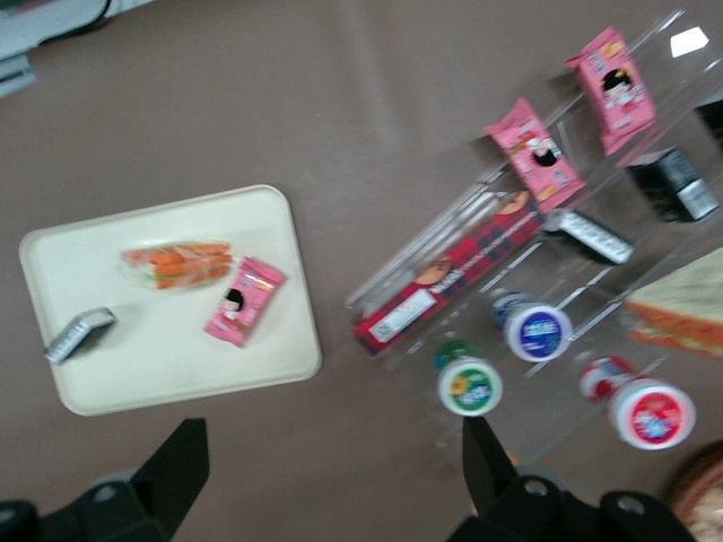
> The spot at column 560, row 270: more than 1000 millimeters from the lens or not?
no
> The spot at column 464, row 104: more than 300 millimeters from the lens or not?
yes
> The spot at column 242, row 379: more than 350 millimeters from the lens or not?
yes
